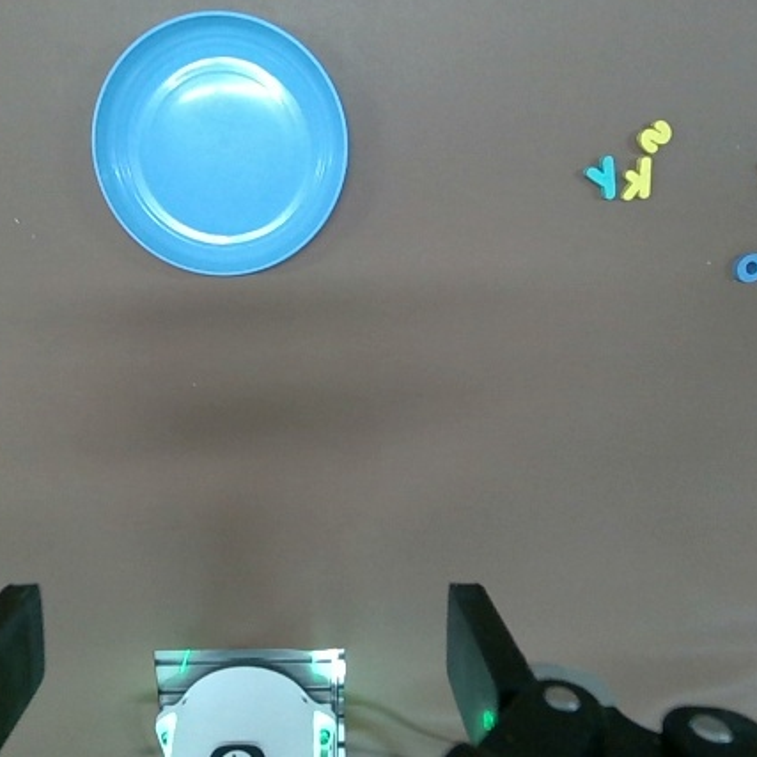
Do we move right or left to line up with the blue plate @ 220,132?
Answer: left
distance from camera to the blue plate @ 220,132 (cm)?
Answer: about 54.2 cm
Am I supposed to move up or down in my camera frame to point at the blue plate @ 220,132?
Answer: up
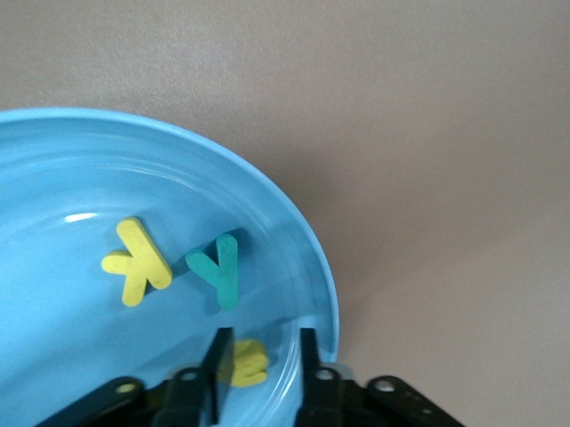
Do we move right or left to line up with the blue plate @ 82,169?
Answer: left
distance from camera to the blue plate @ 82,169 (cm)?
Answer: about 13.1 cm
Am I supposed to move up or down in my camera frame to point at the blue plate @ 82,169?
Answer: up
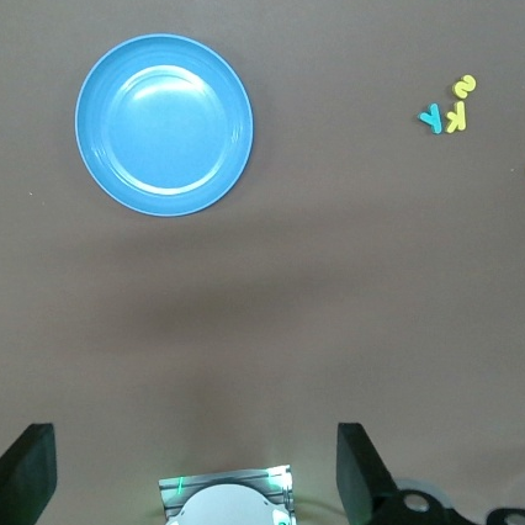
Do we move right or left to line up with the blue plate @ 165,131?
Answer: left
distance from camera to the blue plate @ 165,131 (cm)?
Answer: about 54.8 cm
Am I supposed to move up or down in my camera frame to point at the blue plate @ 165,131?
Answer: up
